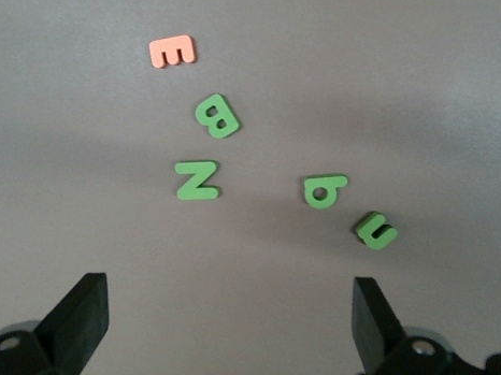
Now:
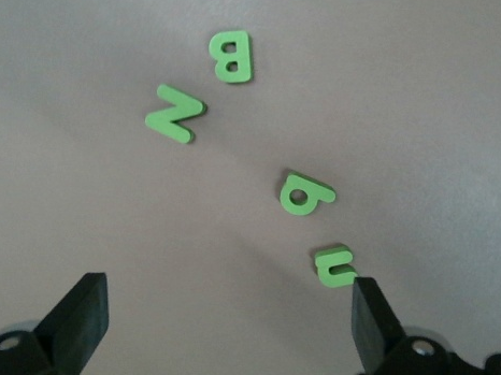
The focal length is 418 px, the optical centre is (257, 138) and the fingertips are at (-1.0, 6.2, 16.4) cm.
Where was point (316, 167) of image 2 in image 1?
[322, 164]
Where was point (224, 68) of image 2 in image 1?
[215, 128]
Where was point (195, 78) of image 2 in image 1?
[198, 146]
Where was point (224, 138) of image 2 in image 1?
[242, 179]
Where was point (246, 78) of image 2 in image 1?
[236, 127]
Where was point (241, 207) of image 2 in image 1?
[281, 223]
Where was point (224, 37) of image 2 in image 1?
[204, 105]
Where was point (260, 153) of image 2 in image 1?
[275, 175]
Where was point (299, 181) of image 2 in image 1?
[314, 181]
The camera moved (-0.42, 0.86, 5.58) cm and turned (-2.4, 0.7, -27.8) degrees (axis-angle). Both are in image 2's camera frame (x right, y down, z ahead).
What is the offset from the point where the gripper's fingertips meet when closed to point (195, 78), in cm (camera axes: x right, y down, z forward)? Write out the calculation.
Match in image 1: (198, 146)
Lens distortion: small
Corrected for the turn = (198, 146) rotated by (2.4, -0.7, 27.8) degrees = (200, 99)
Parallax in y = 99 - 78 = 21 px
Pixels from centre = 99 - 138 = -39 px
Depth = (focal length * move down - pixels from centre * move ahead) / parallax = (418 * 0.86 - (-39) * 5.58) / 21 = (359.48 - (-217.62)) / 21 = 577.1 / 21 = 27.5 cm
Right of the camera = (x - centre x) * depth / focal length = (195 - 257) * 27.5 / 418 = -4.1 cm
Down from the camera = (y - centre y) * depth / focal length = (78 - 138) * 27.5 / 418 = -3.9 cm
Offset = (right, down, depth) - fingertips = (-4.1, -3.9, 27.5) - (-1.0, 6.2, 16.4) = (-3.1, -10.1, 11.1) cm
Would closing now pinch that exact spot? no
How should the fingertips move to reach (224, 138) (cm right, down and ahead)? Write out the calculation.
Match in image 1: (242, 179)
Lens distortion: small, but the point shifts too little to triangulate reliably
Depth by eye: about 27.2 cm
Right of the camera = (x - centre x) * depth / focal length = (224 - 257) * 27.2 / 418 = -2.1 cm
Down from the camera = (y - centre y) * depth / focal length = (138 - 138) * 27.2 / 418 = 0.0 cm
Offset = (right, down, depth) - fingertips = (-2.1, 0.0, 27.2) - (-1.0, 6.2, 16.4) = (-1.1, -6.2, 10.8) cm
Would closing now pinch that exact spot? no
